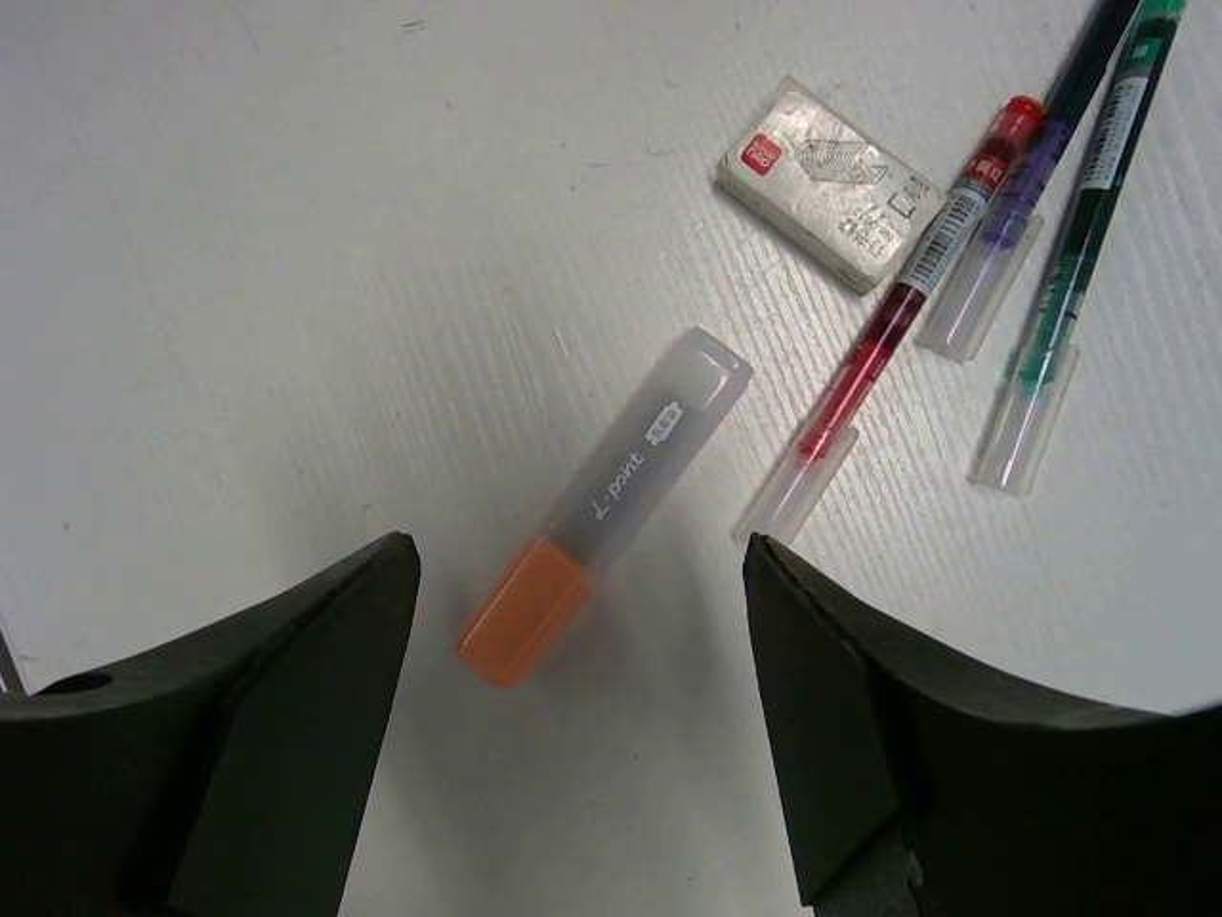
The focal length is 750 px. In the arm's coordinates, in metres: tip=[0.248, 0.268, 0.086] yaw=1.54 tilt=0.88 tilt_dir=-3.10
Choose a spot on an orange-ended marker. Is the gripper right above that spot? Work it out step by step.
Orange-ended marker: pixel (697, 381)
Going straight down, the gripper lands at: (609, 526)
Offset right in the picture ≈ 0.024 m
Offset up in the picture ≈ 0.040 m
Picture right, in the arm's axes = (cos(yaw), sin(yaw)) = (cos(1.54), sin(1.54)) = (0.031, 1.000)
Picture up, in the arm's axes = (-sin(yaw), cos(yaw)) = (-1.000, 0.031)
Move = offset right * picture right + offset up * picture up = 0.024 * (0.031, 1.000) + 0.040 * (-1.000, 0.031) = (-0.039, 0.025) m
Goal = tip + move = (0.248, 0.268) + (-0.039, 0.025) = (0.209, 0.293) m
Distance to move = sqrt((-0.039)^2 + 0.025^2) = 0.046 m
Lined up (within 0.02 m)? 0.046 >= 0.02, so no
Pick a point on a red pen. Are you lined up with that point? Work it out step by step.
Red pen: pixel (821, 444)
Going straight down, the gripper lands at: (609, 526)
Offset right in the picture ≈ 0.058 m
Offset up in the picture ≈ 0.023 m
Picture right, in the arm's axes = (cos(yaw), sin(yaw)) = (cos(1.54), sin(1.54)) = (0.031, 1.000)
Picture up, in the arm's axes = (-sin(yaw), cos(yaw)) = (-1.000, 0.031)
Move = offset right * picture right + offset up * picture up = 0.058 * (0.031, 1.000) + 0.023 * (-1.000, 0.031) = (-0.021, 0.059) m
Goal = tip + move = (0.248, 0.268) + (-0.021, 0.059) = (0.227, 0.327) m
Distance to move = sqrt((-0.021)^2 + 0.059^2) = 0.063 m
Lined up (within 0.02 m)? 0.063 >= 0.02, so no
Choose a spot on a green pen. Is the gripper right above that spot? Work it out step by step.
Green pen: pixel (1012, 449)
Going straight down, the gripper lands at: (609, 526)
Offset right in the picture ≈ 0.111 m
Offset up in the picture ≈ 0.022 m
Picture right, in the arm's axes = (cos(yaw), sin(yaw)) = (cos(1.54), sin(1.54)) = (0.031, 1.000)
Picture up, in the arm's axes = (-sin(yaw), cos(yaw)) = (-1.000, 0.031)
Move = offset right * picture right + offset up * picture up = 0.111 * (0.031, 1.000) + 0.022 * (-1.000, 0.031) = (-0.019, 0.112) m
Goal = tip + move = (0.248, 0.268) + (-0.019, 0.112) = (0.229, 0.380) m
Distance to move = sqrt((-0.019)^2 + 0.112^2) = 0.114 m
Lined up (within 0.02 m)? 0.114 >= 0.02, so no
